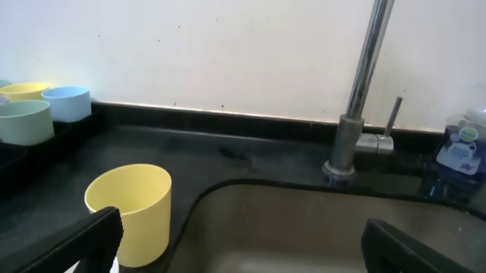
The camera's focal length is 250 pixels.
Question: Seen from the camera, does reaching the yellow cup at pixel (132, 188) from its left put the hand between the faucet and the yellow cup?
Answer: no

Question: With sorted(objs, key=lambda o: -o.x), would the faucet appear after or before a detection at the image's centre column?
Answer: before

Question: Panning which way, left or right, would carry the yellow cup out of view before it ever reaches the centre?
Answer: right

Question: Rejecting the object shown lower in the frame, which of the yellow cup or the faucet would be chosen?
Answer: the faucet

